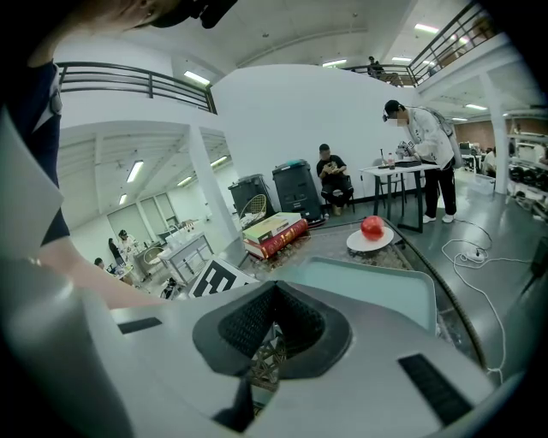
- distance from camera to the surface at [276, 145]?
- 235.9 centimetres
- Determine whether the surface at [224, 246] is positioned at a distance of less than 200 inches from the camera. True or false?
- true
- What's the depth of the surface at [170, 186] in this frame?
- 431.9 centimetres
